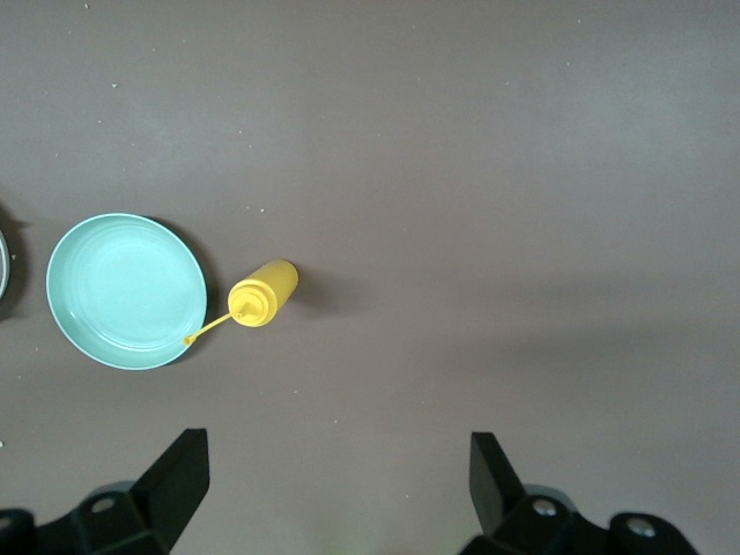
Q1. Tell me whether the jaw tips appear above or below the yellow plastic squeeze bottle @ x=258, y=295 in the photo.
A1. The jaw tips appear below the yellow plastic squeeze bottle @ x=258, y=295 in the photo.

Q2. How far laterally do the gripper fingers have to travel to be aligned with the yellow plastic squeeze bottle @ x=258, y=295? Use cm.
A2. 9.3 cm left, more or less.

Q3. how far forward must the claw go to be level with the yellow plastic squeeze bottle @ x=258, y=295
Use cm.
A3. That'd be 25.6 cm.

